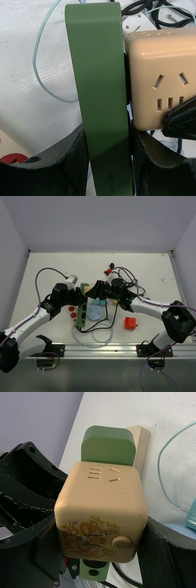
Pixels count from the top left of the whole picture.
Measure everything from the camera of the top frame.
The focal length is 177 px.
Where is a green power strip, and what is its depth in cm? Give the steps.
Pixel: (97, 72)
Opposite edges: (79, 103), (125, 99)
Apparent size = sqrt((125 - 79)^2 + (103 - 99)^2) = 46 px
Actual size: about 2.7 cm
Distance = focal length * actual size / apparent size = 177 * 2.7 / 46 = 10.4 cm
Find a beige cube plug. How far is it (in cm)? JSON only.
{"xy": [174, 72], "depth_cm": 9.2}
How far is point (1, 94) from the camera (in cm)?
21.7
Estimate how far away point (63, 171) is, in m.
0.067
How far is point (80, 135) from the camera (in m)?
0.104
